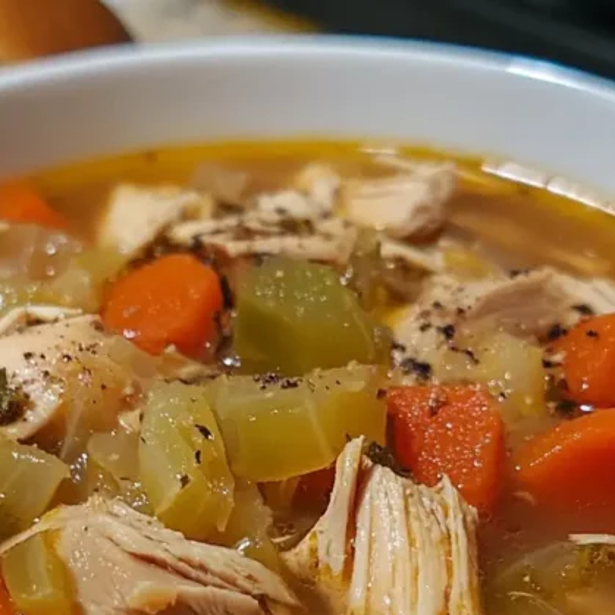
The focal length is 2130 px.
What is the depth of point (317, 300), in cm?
28.4
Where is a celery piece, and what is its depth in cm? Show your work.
Pixel: (297, 419)
Edges: (223, 433), (385, 402)
Apparent span = √((385 − 223)² + (433 − 402)²) = 165 px
True span ≈ 2.0 cm
Depth = focal length × true span / apparent span = 2130 × 2.0 / 165 = 25.8 cm
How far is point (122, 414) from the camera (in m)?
0.273
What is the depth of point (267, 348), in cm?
28.4
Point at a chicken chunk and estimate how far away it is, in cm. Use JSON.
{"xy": [160, 580], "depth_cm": 24.1}
